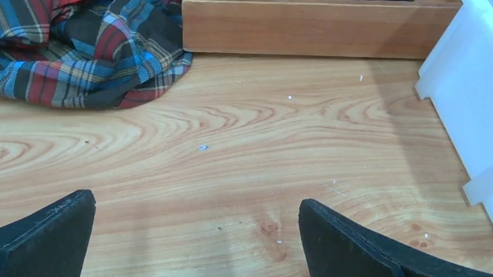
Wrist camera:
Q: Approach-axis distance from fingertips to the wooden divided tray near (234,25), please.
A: That'd be 17.4 cm.
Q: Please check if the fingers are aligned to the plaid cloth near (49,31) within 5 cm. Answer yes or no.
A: no
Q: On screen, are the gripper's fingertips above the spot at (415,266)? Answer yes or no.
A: Yes.
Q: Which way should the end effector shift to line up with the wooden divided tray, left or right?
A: Pretty sure it's right.
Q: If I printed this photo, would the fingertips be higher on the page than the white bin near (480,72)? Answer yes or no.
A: No.
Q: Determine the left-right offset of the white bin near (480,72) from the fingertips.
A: 17.6 cm to the right, more or less.
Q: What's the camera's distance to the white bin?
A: Close to 22.2 cm.
